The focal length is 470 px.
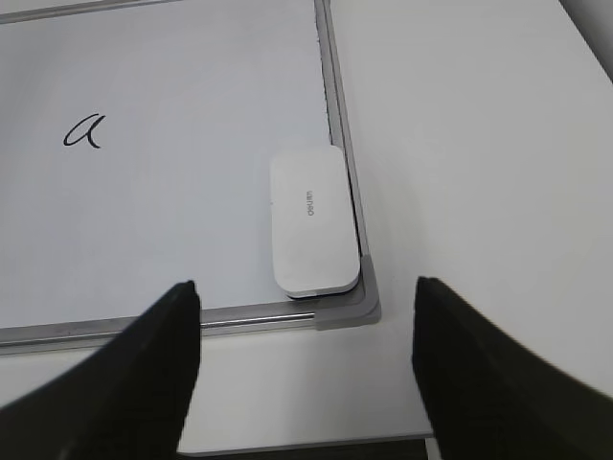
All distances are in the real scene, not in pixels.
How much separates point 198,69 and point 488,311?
0.381 m

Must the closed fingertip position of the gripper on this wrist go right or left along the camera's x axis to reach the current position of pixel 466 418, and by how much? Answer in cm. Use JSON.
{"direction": "right", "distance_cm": 3.0}

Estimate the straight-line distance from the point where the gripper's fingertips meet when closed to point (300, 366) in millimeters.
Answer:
218

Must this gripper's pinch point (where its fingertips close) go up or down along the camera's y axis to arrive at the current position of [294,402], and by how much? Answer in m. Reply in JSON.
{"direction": "down", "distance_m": 0.100}

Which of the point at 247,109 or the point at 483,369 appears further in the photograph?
the point at 247,109

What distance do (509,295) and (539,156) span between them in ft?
0.453

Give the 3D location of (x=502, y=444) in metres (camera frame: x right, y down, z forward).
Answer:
(0.029, 0.035, 0.072)

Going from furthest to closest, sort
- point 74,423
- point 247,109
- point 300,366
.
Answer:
point 247,109, point 300,366, point 74,423

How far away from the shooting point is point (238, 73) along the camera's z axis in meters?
0.506

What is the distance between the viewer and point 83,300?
14.42 inches

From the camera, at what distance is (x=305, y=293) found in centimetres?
31.9

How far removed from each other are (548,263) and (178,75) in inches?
15.87

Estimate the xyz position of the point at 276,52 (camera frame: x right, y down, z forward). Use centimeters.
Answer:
(-3.6, -17.7, 52.0)

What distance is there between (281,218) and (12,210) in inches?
9.98

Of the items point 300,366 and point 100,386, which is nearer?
point 100,386

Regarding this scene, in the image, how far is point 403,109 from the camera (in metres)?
0.456

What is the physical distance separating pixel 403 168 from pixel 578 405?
355 mm

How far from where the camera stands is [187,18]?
1.876ft

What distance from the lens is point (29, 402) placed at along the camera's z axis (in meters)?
0.071

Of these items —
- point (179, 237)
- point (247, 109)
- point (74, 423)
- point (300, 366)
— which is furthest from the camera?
point (247, 109)

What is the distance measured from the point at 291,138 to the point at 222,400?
234 mm

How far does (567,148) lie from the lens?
0.408 metres

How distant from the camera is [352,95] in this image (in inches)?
18.61

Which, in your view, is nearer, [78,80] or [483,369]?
[483,369]

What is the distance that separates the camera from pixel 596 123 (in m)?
0.421

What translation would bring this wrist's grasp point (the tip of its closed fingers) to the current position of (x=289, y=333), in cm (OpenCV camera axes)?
(-1.2, 6.2, 21.6)

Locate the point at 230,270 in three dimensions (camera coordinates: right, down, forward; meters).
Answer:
(-0.061, 0.046, 0.368)
